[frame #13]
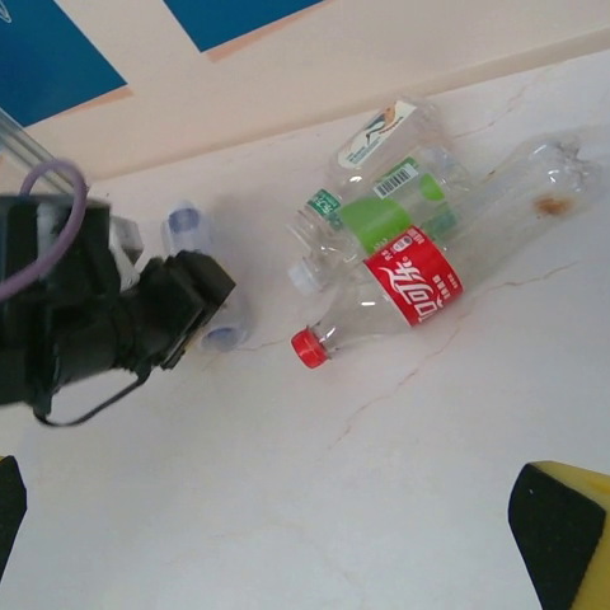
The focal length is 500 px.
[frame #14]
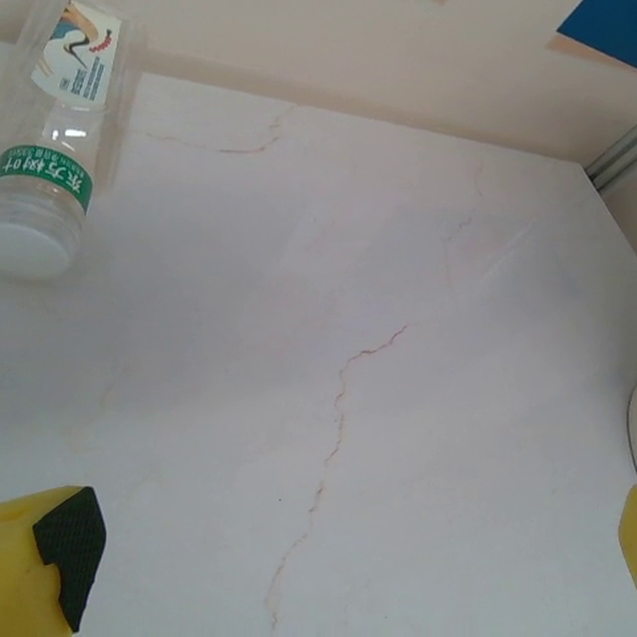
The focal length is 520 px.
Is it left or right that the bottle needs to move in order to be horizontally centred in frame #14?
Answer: right
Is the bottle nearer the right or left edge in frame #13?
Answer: right
